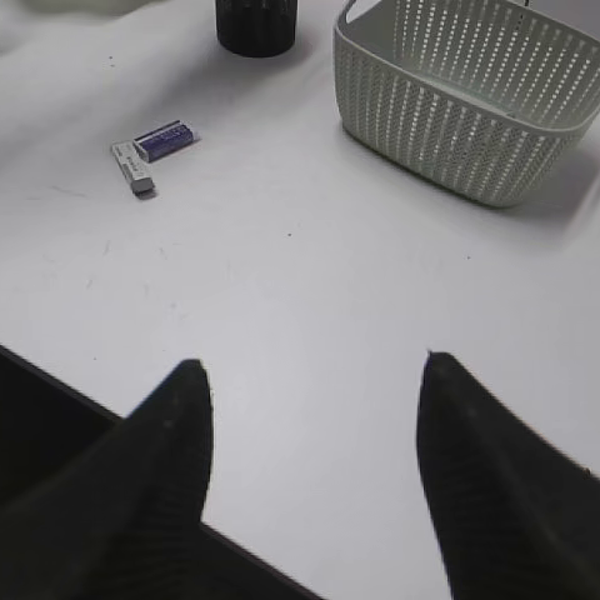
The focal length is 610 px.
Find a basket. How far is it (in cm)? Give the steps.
Location: (415, 90)
Opposite edges: (335, 25), (578, 140)
Apparent size = √((578 - 335)² + (140 - 25)²) = 269 px
Real size ≈ 19.7 cm
Distance = focal length · real size / apparent size = 610 · 19.7 / 269 = 44.7 cm
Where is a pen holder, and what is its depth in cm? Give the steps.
Location: (254, 28)
Opposite edges: (218, 28), (295, 28)
Apparent size = 295 - 218 = 77 px
Real size ≈ 7.3 cm
Distance = focal length · real size / apparent size = 610 · 7.3 / 77 = 57.8 cm
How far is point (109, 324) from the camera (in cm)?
39.0
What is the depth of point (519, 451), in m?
0.084
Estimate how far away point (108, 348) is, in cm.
38.0
